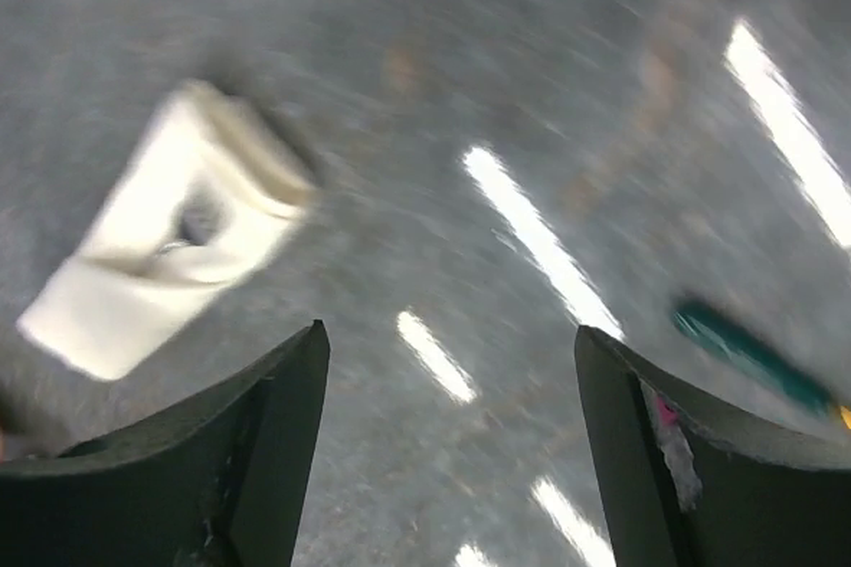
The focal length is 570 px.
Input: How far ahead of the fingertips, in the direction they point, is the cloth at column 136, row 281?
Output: Close to 5 inches.
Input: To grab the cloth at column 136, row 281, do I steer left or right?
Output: Easy: left.
